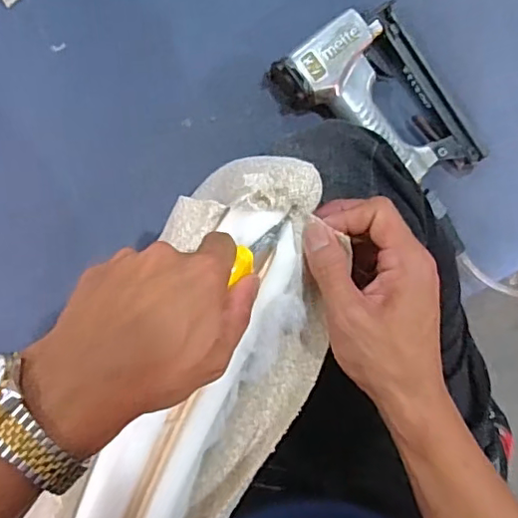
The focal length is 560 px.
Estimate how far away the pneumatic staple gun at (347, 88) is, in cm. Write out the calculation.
Edges: (326, 23), (421, 178)
Actual size ≈ 17.2 cm
Apparent size = √((421 − 326)² + (178 − 23)²) = 182 px
Distance from the camera = focal length × actual size ÷ apparent size = 560 × 17.2 ÷ 182 = 52.9 cm
